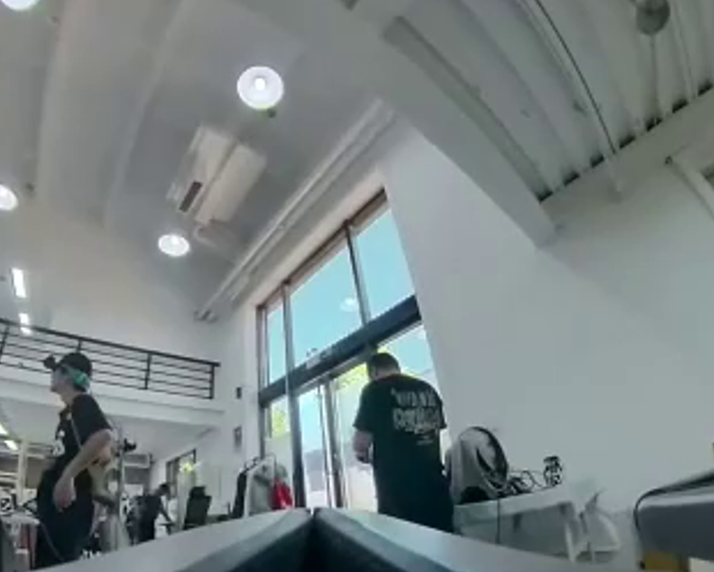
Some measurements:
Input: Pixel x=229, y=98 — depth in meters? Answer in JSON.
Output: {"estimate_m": 4.42}
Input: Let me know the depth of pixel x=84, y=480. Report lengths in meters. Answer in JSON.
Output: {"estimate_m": 1.10}
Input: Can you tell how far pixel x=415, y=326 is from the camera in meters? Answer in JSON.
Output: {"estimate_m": 3.66}
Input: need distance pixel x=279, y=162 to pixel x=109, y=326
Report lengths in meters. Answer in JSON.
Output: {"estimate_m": 4.00}
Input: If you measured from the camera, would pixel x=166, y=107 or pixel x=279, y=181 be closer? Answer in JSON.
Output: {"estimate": "pixel x=166, y=107"}
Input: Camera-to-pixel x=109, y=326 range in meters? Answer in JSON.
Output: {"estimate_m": 5.04}
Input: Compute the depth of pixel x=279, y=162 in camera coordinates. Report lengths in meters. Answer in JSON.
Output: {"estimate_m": 5.35}
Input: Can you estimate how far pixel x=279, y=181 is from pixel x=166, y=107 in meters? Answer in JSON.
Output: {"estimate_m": 2.07}
